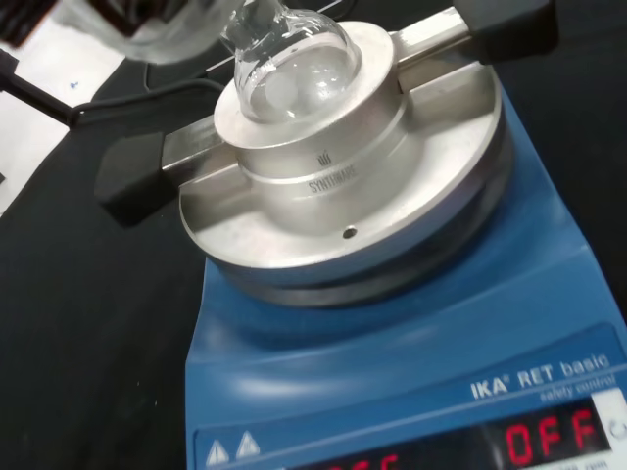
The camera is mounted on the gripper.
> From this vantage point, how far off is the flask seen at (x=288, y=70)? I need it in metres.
roughly 0.229 m
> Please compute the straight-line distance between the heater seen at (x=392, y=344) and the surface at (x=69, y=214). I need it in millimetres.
roughly 357 mm
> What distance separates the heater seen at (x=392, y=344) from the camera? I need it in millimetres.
roughly 216 mm
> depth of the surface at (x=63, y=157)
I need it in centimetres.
roughly 56.1 cm
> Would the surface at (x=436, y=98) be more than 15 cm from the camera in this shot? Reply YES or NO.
YES
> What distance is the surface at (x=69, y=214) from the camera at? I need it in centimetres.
roughly 48.6 cm
